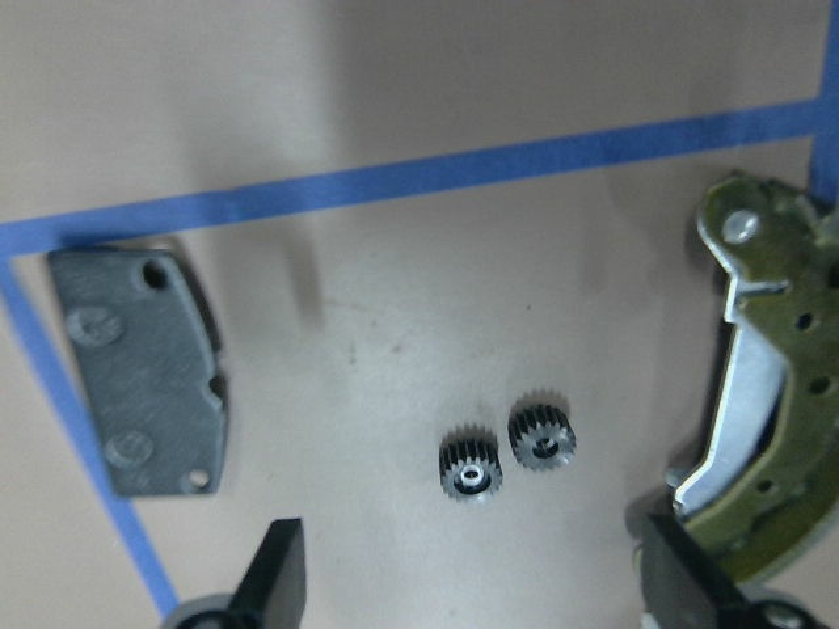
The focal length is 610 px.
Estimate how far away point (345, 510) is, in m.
0.23
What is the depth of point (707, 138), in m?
0.17
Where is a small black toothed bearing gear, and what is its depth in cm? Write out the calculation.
Position in the image: (543, 439)
Endpoints: (534, 405), (550, 468)
Size in pixels = sqrt((550 - 534)^2 + (468 - 405)^2) = 65 px
Physical size: about 2.3 cm
Distance from the camera = focal length * physical size / size in pixels = 610 * 2.3 / 65 = 21.6 cm
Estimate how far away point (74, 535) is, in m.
0.22
